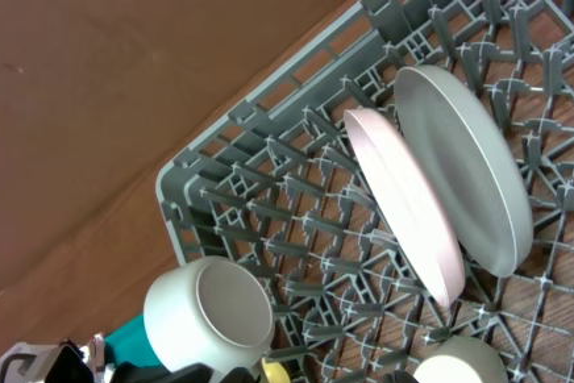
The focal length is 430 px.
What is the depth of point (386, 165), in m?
0.288
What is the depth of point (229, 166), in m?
0.573
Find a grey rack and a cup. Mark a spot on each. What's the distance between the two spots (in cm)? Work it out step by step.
Grey rack: pixel (266, 202), depth ≈ 55.3 cm
Cup: pixel (208, 321), depth ≈ 33.6 cm
Difference across the image ≈ 11.3 cm
Depth difference = 55.3 − 33.6 = 21.7 cm
Distance = √(difference across the image² + depth difference²) = √(11.3² + 21.7²) = 24.5 cm
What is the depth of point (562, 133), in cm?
40.8
